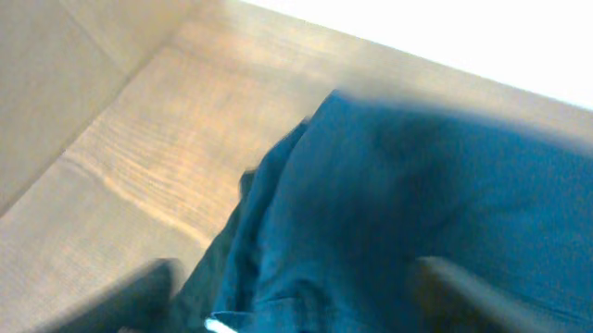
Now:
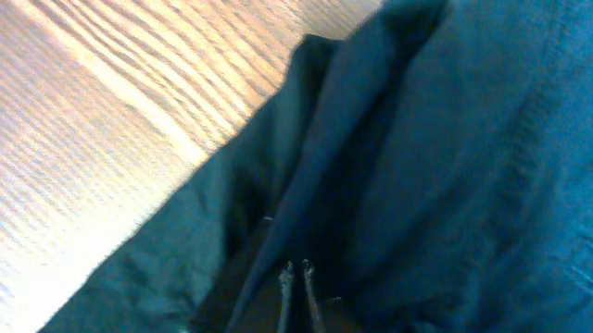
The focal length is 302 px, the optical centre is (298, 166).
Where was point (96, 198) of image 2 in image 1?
hidden
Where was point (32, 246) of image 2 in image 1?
hidden
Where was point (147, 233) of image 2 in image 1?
[186, 287]
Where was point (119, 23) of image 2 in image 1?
[163, 189]
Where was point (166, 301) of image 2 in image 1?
[200, 319]
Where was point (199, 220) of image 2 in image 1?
[210, 275]
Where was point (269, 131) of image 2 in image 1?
[237, 222]
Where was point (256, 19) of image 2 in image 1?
[229, 166]
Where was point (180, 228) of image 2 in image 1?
[201, 282]
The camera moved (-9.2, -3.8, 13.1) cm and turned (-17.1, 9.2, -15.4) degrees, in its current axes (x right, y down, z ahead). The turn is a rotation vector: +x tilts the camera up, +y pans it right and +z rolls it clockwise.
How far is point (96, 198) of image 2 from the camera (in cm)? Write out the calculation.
Same point in image 1: hidden, so can't triangulate
Depth ≈ 15.8 cm
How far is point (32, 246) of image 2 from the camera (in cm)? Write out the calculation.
Same point in image 1: hidden, so can't triangulate
Depth ≈ 15.1 cm
